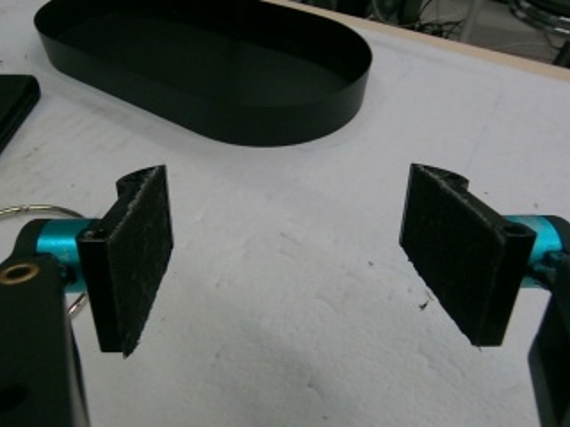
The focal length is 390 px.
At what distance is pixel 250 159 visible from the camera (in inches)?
9.40

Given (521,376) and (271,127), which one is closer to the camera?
(521,376)

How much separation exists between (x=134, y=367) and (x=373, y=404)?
9.2 cm

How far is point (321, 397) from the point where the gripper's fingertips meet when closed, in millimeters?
71

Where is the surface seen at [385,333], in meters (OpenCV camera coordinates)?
(0.042, 0.050, 0.165)

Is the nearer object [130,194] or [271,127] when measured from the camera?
[130,194]

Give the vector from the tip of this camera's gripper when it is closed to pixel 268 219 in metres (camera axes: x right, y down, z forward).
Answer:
(-0.010, -0.003, 0.092)

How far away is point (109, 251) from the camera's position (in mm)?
71

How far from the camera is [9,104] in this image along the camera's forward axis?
0.792 feet

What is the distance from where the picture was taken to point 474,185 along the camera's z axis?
0.232m

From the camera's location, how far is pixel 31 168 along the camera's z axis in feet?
0.733

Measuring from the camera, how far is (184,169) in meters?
0.229

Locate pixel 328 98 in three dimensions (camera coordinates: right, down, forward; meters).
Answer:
(0.026, -0.070, 0.238)

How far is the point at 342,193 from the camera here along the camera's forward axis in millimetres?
222

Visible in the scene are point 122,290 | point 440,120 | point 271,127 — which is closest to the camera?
point 122,290

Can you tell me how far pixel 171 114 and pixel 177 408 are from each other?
0.185 metres

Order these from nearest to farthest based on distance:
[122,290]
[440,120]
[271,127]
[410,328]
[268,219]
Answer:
[122,290], [410,328], [268,219], [271,127], [440,120]

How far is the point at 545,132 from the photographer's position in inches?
10.77

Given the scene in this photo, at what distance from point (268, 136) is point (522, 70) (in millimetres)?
242

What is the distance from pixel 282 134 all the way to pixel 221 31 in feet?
0.610

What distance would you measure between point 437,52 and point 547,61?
1828 mm

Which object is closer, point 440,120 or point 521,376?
point 521,376

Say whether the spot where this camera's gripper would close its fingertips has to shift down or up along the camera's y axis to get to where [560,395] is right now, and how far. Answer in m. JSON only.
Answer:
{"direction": "down", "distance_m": 0.024}

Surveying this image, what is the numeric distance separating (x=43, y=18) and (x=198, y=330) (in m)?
0.321

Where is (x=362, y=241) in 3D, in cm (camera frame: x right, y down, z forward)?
(3.9, 1.4, 19.9)

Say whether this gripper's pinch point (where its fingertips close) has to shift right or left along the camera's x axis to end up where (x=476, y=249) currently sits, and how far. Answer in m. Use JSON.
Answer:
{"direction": "right", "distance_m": 0.039}

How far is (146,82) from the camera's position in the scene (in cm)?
24.8
